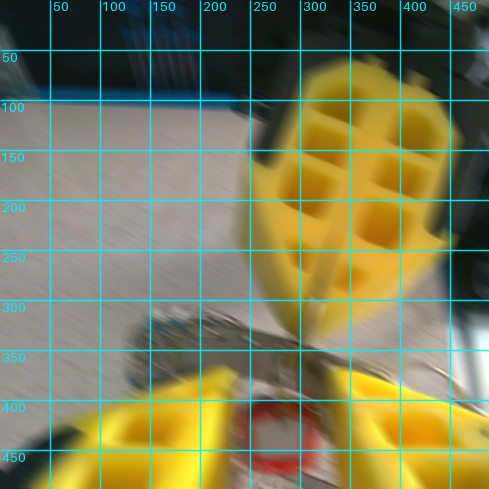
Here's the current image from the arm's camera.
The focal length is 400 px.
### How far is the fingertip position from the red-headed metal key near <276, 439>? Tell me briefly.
roughly 0.022 meters

